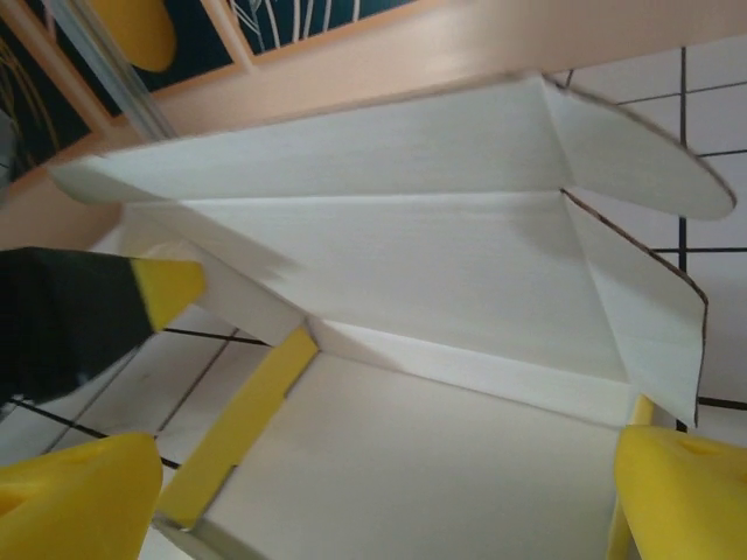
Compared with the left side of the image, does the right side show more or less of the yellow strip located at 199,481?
Less
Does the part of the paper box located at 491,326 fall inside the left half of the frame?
No
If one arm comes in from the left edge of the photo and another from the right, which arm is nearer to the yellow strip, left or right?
Left
